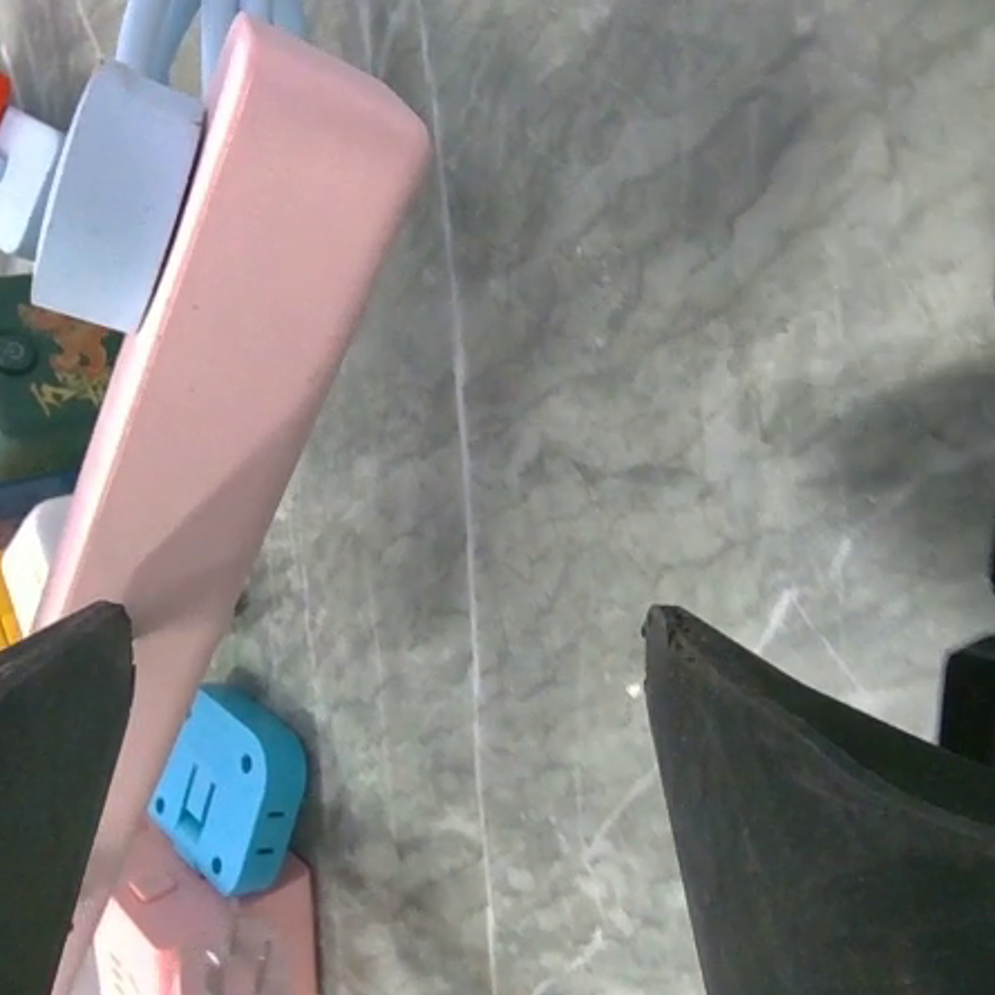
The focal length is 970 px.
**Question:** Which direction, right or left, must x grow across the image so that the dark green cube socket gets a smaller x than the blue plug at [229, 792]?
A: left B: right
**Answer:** B: right

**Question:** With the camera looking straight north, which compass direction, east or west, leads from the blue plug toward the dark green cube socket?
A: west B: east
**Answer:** A: west

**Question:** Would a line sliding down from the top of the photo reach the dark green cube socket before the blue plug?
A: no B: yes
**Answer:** B: yes

